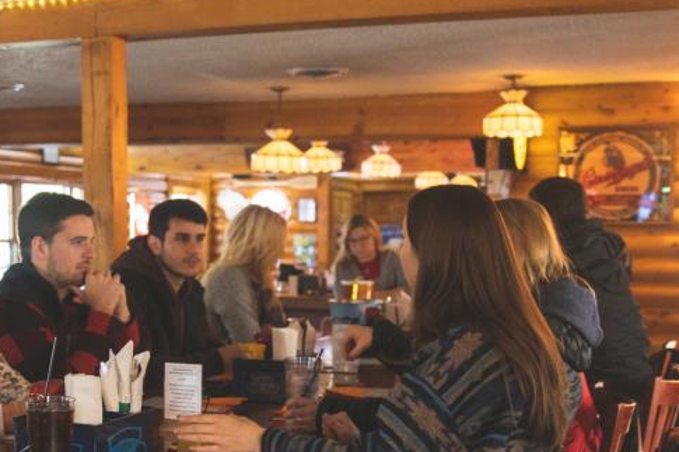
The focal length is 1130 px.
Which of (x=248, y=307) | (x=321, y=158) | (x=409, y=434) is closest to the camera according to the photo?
(x=409, y=434)

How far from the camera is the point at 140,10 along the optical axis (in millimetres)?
5364

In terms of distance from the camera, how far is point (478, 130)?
9106mm

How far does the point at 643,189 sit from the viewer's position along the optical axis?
8.59m

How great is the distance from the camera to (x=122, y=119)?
5526 mm

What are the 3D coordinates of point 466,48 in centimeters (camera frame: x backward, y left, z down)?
(-718, -76, -107)

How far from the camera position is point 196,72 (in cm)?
797

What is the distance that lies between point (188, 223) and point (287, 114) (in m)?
5.20

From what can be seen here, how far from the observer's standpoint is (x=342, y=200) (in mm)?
17117

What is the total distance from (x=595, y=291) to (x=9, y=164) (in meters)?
9.68

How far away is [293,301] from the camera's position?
28.7 feet

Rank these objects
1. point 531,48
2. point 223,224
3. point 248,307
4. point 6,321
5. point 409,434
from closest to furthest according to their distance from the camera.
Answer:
point 409,434 → point 6,321 → point 248,307 → point 531,48 → point 223,224

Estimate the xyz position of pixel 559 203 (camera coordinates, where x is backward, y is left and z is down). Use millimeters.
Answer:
(-4955, -915, -86)

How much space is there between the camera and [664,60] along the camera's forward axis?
767 centimetres

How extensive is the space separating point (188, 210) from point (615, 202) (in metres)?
4.86

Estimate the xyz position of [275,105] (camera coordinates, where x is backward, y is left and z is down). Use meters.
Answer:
(-9.62, 0.55, -1.00)

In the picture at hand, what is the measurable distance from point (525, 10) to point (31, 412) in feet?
11.6

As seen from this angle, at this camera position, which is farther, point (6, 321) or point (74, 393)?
point (6, 321)

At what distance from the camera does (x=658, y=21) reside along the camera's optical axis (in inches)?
250

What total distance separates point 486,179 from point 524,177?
0.42 metres

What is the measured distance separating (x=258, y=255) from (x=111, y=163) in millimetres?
852

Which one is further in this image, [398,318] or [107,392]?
[398,318]

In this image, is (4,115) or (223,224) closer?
(4,115)
